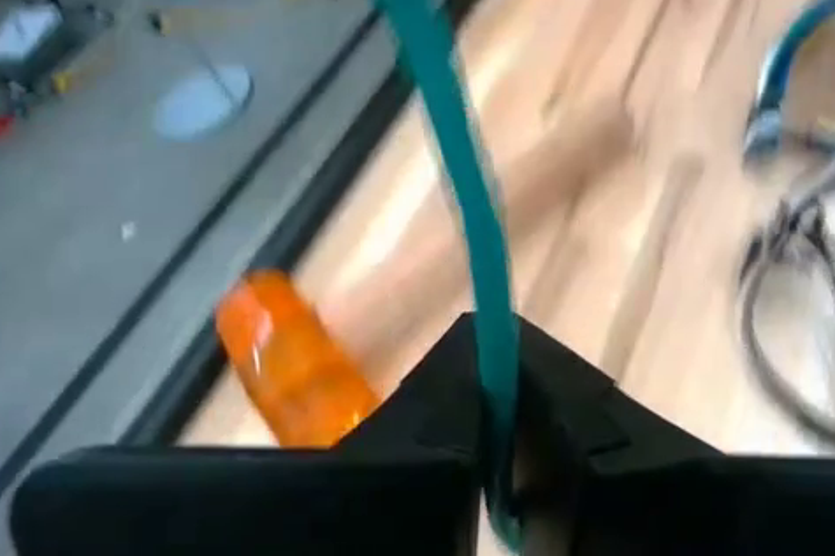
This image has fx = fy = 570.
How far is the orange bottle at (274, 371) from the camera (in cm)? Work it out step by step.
Actual size ≈ 4.5 cm
Endpoints: (246, 394), (327, 330)
Apparent size = sqrt((327 - 246)^2 + (394 - 330)^2) = 103 px
Depth = focal length * actual size / apparent size = 570 * 4.5 / 103 = 24.9 cm
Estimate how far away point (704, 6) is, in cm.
38.1
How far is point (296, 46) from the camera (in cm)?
211.7
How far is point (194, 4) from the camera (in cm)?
262.3
